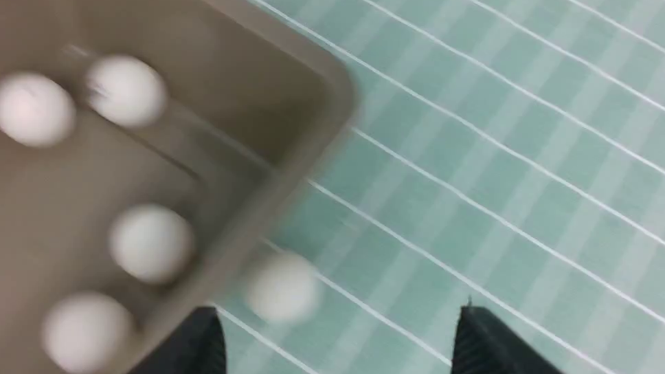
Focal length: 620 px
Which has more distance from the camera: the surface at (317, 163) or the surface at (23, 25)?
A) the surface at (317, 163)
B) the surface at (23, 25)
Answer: B
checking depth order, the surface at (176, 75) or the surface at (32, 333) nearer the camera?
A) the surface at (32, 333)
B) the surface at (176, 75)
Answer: A
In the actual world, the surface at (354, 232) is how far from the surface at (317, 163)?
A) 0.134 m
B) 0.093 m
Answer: B
